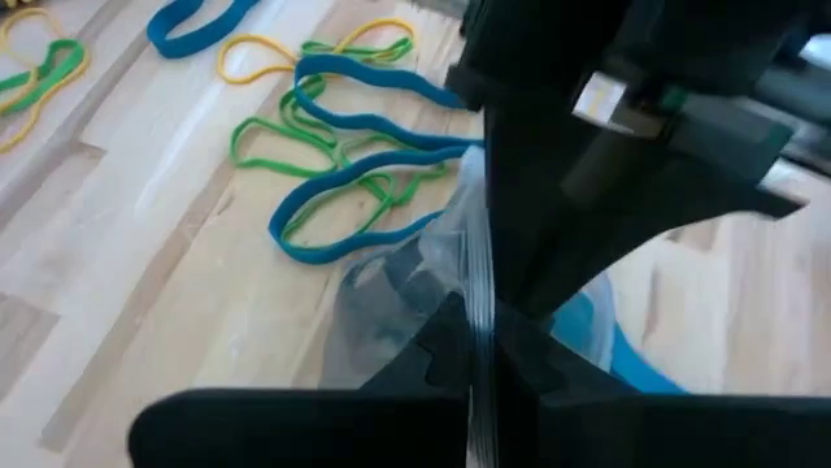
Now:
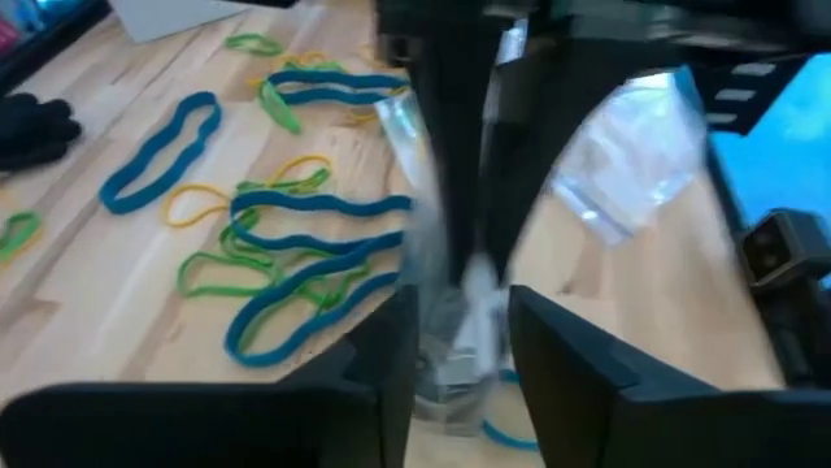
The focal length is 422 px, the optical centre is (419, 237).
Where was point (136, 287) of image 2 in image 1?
[185, 146]
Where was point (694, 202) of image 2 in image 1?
out of view
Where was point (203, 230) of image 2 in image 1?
[261, 92]
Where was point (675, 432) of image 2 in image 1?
on the gripper
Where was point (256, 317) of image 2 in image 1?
[310, 202]
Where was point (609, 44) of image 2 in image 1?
moved
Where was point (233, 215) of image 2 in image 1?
[297, 79]
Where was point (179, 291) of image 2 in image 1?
[232, 159]
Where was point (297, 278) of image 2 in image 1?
[363, 166]
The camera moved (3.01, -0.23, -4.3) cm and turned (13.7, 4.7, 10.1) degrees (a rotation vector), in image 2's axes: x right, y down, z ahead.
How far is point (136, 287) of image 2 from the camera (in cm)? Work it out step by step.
In image 1: (185, 146)
Lens distortion: small
With the camera's turn undone = (185, 146) rotated by (-13.7, -4.7, -10.1) degrees = (136, 293)
Shift in y = 293 − 287 = 6 px, too small to triangulate
Depth by eye ≈ 30.9 cm
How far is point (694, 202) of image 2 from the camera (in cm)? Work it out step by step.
In image 1: out of view, so can't triangulate
Depth by eye ≈ 35.6 cm
